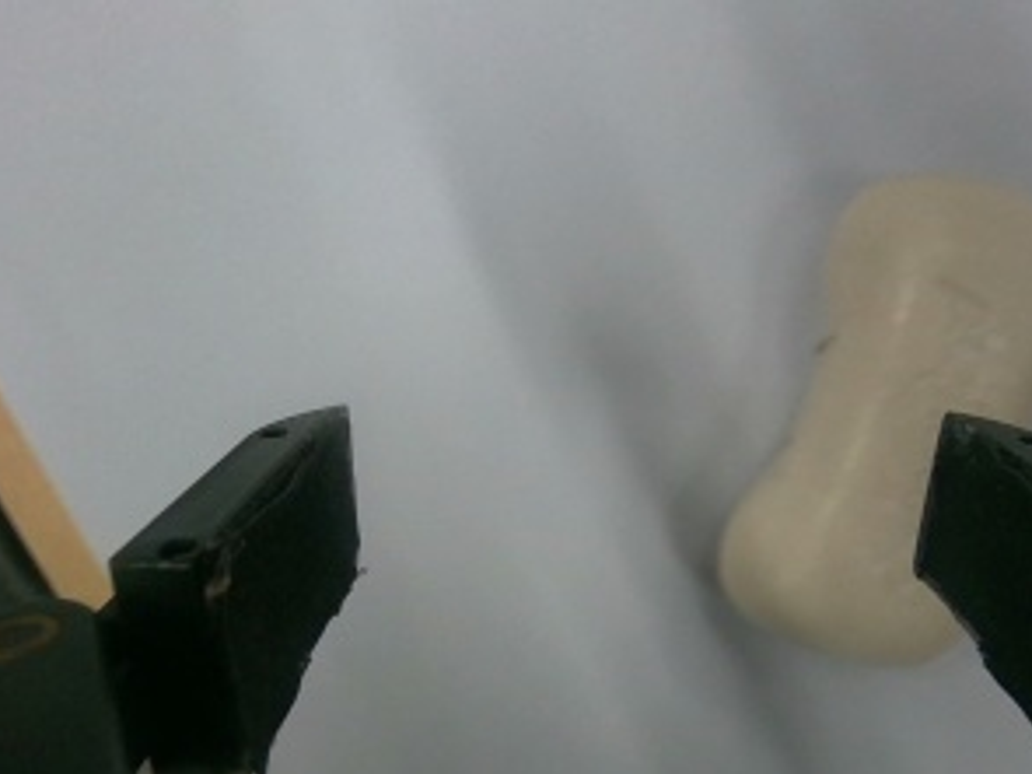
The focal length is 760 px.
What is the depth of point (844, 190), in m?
0.157
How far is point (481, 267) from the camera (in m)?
0.165
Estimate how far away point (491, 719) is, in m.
0.183
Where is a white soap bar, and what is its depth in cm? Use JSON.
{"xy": [967, 267], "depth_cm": 12.9}
